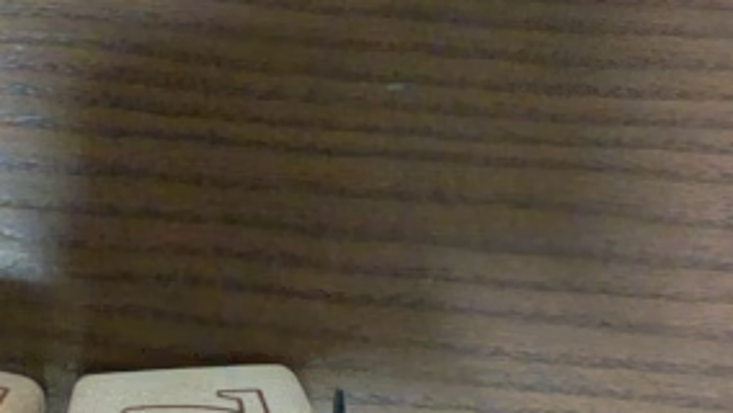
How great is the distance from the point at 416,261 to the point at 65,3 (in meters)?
0.058

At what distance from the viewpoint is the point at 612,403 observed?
0.125 metres

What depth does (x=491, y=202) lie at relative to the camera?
0.389 ft

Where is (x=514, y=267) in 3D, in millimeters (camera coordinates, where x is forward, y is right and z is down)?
(120, 19, 8)

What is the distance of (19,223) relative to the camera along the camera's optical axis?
0.106 metres

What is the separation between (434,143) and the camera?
0.116 metres

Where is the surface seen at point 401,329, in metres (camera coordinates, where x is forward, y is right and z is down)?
(0.118, 0.004, 0.017)

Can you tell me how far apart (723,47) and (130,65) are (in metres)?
0.077

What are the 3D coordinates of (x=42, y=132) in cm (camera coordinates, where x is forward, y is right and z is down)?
(10.5, -4.3, -1.0)

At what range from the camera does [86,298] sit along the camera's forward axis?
0.109m

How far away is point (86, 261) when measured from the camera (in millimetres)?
108

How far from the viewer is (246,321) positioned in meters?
0.114

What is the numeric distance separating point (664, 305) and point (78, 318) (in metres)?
0.080

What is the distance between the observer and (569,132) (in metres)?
0.119

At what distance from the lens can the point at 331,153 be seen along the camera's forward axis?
4.47 inches

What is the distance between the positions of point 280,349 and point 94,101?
42 millimetres

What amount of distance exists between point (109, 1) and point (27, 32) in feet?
0.038

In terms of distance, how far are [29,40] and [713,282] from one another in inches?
3.84
